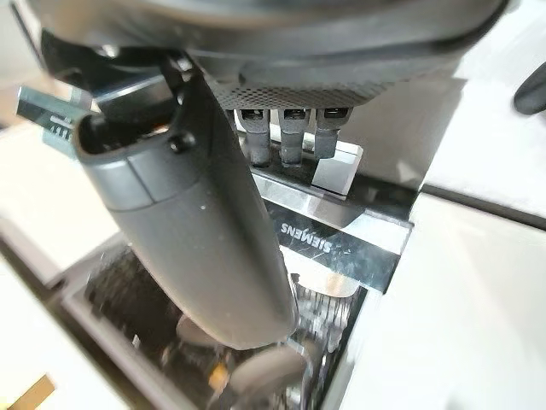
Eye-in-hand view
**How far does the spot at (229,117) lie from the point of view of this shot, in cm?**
It's about 14.1 cm away.

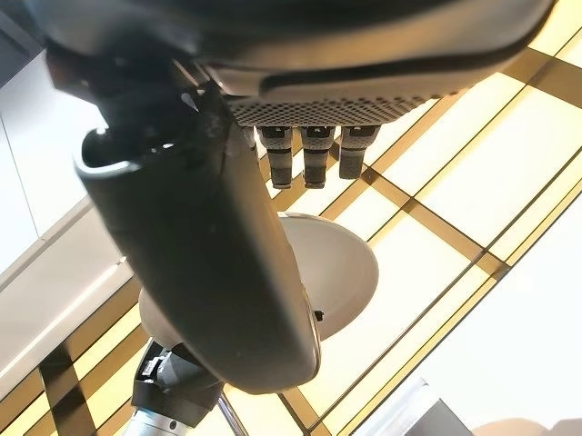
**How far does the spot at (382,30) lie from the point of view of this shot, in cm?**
It's about 4.0 cm away.

